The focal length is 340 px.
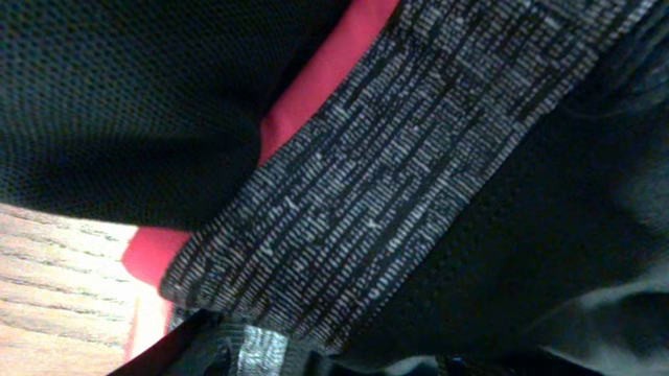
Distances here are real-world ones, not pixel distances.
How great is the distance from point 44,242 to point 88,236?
0.034 ft

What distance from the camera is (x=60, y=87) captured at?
4.6 cm

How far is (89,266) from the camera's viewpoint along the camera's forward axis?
91 millimetres

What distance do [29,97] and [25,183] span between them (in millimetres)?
15

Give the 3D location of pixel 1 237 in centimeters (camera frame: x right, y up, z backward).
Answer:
(-8.3, -1.2, -8.3)

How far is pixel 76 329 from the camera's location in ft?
0.317

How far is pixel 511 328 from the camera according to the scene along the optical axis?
0.081 m

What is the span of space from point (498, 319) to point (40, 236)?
0.116m

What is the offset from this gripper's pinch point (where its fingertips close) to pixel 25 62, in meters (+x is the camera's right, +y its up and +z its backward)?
(-0.038, 0.050, 0.053)

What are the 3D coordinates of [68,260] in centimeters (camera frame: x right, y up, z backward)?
(-7.1, -1.9, -8.9)

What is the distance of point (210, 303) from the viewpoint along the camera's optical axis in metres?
0.075

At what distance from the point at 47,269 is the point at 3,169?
5.2cm

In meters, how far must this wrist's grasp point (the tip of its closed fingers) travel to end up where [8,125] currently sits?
0.078

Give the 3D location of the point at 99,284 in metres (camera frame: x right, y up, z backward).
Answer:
(-0.066, -0.027, -0.093)

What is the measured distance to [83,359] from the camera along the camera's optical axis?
0.101 m

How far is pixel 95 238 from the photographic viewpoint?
8.8 cm

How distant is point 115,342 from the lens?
0.331ft

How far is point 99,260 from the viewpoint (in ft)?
0.297

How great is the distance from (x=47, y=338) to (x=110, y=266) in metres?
0.030
